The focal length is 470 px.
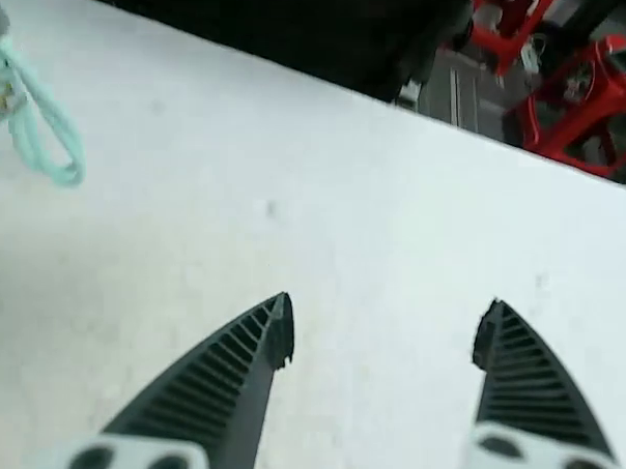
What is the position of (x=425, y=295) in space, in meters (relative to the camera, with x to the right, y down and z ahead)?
(0.088, 0.048, 0.362)

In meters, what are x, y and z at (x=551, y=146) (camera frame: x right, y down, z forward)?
(0.743, -0.274, 1.433)

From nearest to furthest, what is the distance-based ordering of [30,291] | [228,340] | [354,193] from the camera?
[228,340], [30,291], [354,193]

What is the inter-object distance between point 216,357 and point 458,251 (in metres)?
0.322

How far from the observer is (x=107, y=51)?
0.397 meters

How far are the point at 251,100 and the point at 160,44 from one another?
0.310 ft

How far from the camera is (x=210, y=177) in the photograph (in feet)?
1.194

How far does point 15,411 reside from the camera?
10.29 inches

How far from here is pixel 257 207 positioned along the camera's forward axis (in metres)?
0.362

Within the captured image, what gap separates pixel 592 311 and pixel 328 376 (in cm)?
24.7

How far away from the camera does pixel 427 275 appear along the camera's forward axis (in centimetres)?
37.1

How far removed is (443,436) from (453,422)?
13 millimetres

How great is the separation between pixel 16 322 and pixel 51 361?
3.2 centimetres

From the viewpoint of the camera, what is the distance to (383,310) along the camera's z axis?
0.347m

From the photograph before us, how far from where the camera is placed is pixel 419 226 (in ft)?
1.285

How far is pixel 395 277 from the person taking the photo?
363 millimetres

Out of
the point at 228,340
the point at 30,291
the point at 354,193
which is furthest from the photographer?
the point at 354,193

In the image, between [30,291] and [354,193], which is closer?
[30,291]

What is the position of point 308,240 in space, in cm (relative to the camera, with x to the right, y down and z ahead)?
(-0.4, 0.5, 35.9)

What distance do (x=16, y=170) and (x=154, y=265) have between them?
11.6 centimetres

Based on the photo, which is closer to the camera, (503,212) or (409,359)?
(409,359)

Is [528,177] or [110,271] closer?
[110,271]

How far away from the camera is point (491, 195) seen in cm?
43.0
